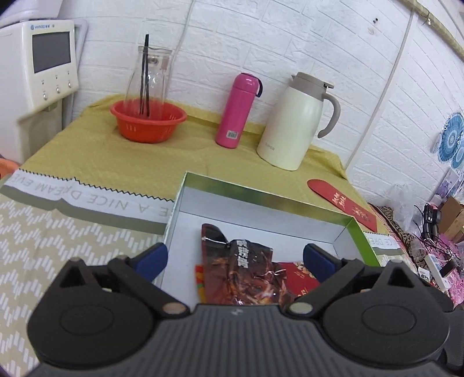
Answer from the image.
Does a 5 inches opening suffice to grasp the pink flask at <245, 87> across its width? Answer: yes
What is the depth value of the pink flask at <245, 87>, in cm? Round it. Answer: Close to 48 centimeters.
